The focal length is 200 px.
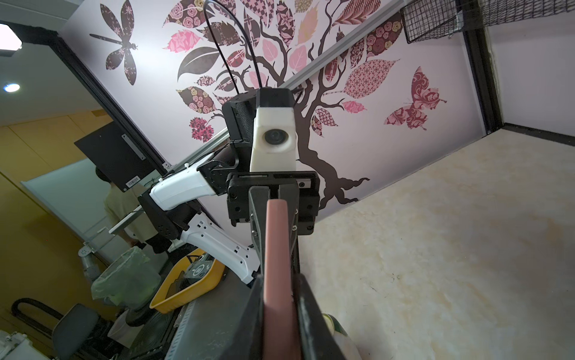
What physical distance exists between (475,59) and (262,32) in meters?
0.63

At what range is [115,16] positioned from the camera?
575 millimetres

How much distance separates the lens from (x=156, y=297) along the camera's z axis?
0.86 metres

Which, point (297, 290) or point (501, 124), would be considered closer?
point (297, 290)

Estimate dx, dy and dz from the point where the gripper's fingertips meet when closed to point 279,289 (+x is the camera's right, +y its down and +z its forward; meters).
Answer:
(-0.001, -0.009, -0.017)

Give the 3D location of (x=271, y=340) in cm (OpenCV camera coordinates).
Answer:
(-0.3, 5.3, 6.9)

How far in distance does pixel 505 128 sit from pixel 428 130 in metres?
0.19

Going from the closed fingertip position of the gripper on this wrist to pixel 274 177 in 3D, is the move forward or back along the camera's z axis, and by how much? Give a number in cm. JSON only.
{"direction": "forward", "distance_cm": 12.9}

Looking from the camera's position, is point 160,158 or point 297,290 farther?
point 160,158

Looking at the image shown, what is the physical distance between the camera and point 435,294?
0.39 m

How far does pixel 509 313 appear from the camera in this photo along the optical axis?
31.5cm

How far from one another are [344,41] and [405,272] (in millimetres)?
576

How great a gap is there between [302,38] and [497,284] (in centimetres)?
67.4

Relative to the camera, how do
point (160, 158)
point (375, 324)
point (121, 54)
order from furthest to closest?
point (160, 158)
point (121, 54)
point (375, 324)

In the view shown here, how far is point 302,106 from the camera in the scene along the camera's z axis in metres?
0.67

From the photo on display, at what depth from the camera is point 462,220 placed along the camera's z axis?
461 millimetres

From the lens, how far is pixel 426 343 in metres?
0.34

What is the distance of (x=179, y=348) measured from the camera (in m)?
0.66

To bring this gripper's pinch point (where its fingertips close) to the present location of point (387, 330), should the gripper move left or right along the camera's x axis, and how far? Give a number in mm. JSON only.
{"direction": "right", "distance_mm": 205}

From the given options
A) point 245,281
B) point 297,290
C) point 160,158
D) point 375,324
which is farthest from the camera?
point 160,158

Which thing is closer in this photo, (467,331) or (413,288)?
(467,331)

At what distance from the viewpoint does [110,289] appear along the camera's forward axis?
1170 mm

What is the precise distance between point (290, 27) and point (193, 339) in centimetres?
94.8

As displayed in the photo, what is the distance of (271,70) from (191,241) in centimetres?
50.2

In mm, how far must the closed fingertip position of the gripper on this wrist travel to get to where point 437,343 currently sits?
411

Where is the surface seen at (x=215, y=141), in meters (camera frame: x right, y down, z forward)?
(-0.222, -0.102, 0.686)

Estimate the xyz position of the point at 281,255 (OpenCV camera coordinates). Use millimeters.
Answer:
(0, 33, 88)
